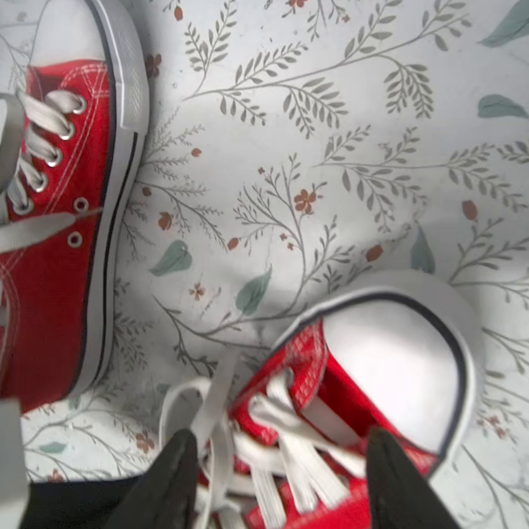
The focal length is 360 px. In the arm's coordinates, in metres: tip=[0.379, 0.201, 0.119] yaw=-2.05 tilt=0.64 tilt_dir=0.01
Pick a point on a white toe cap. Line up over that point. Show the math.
White toe cap: at (394, 364)
Spot straight below the gripper: (333, 390)
Gap right in the image ≈ 0.024 m
Gap up in the image ≈ 0.012 m
Image right, in the arm's axes = (cos(yaw), sin(yaw)) = (cos(-2.05), sin(-2.05)) = (-0.461, -0.887)
Image up, in the arm's axes = (-sin(yaw), cos(yaw)) = (0.887, -0.461)
Move = gap right × image right + gap up × image up = 0.024 × (-0.461, -0.887) + 0.012 × (0.887, -0.461) = (0.000, -0.027) m
Target = tip + move = (0.379, 0.201) + (0.000, -0.027) = (0.379, 0.174) m
Length of the move = √(0.000² + (-0.027)²) = 0.027 m
Lined up before the move (within 0.02 m)? 0.027 ≥ 0.02, so no
